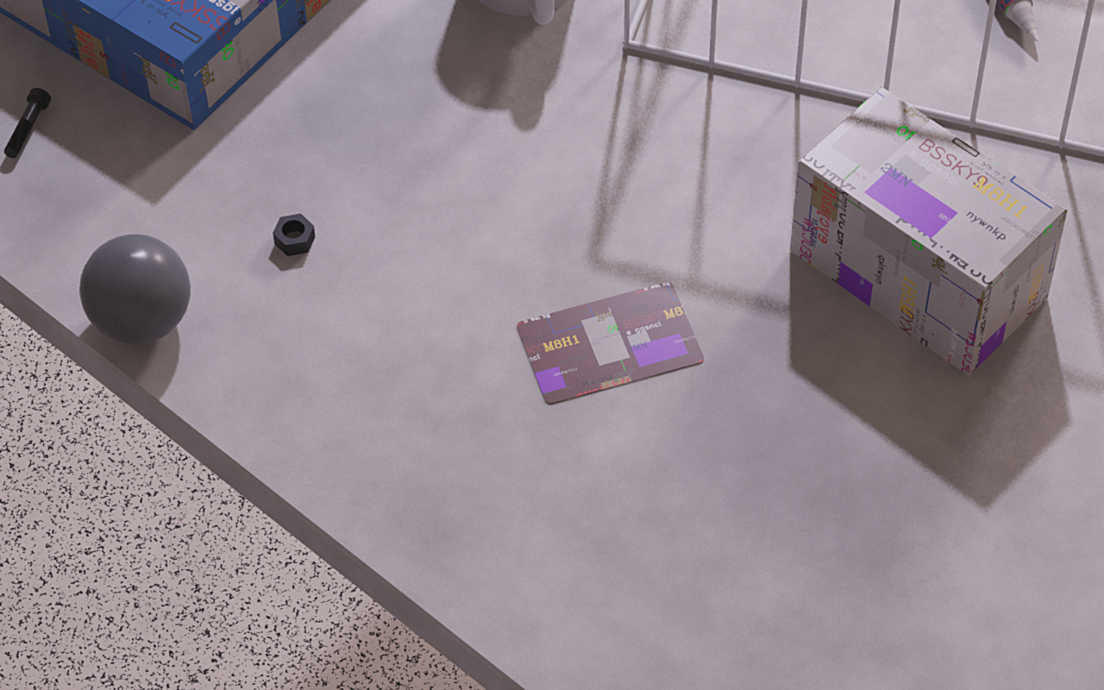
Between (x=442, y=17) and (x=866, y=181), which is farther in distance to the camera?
(x=442, y=17)

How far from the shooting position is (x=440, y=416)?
144.8cm

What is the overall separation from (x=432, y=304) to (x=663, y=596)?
21.1 cm

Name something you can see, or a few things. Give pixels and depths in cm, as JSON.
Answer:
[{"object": "ball", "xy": [134, 289], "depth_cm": 143.3}, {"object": "box", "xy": [925, 229], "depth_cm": 141.6}]

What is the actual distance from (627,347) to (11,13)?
41.1 cm

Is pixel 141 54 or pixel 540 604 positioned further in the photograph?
pixel 141 54

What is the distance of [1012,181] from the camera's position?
4.702 feet

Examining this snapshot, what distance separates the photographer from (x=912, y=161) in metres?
1.441

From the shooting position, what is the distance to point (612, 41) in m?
1.590

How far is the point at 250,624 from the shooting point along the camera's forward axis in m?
2.436

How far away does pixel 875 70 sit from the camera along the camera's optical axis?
5.171 feet

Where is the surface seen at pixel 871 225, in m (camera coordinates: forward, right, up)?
(1.432, 0.161, 0.060)

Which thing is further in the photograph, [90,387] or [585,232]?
[90,387]

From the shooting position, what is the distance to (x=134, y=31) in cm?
152.3

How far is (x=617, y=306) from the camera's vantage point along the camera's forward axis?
1485 mm

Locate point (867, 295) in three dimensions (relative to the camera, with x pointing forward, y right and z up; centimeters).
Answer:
(147.8, 16.4, 2.6)

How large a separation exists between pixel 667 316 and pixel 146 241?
0.271 metres

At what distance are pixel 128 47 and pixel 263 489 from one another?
10.67 inches
